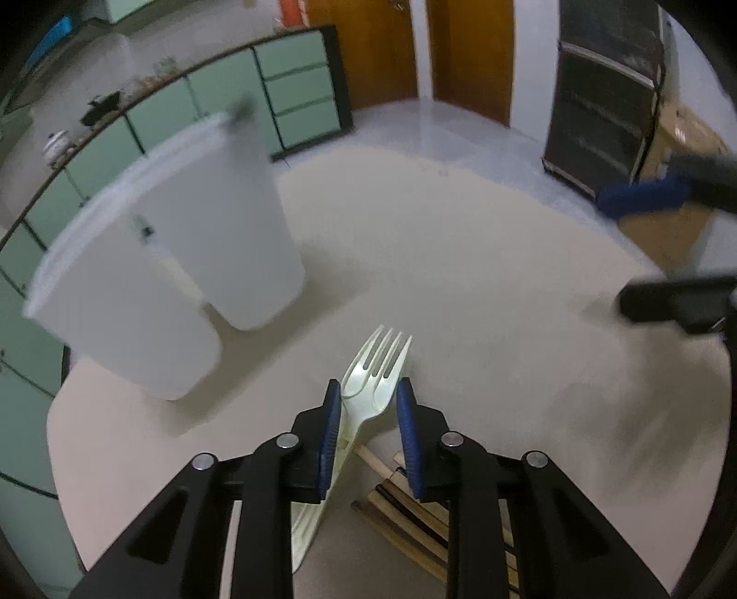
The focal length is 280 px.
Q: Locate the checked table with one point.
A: I don't see the checked table anywhere in the frame.
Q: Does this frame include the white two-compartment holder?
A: yes
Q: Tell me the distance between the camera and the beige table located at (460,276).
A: 18 cm
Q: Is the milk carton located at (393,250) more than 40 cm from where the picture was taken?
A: I can't spot any milk carton.
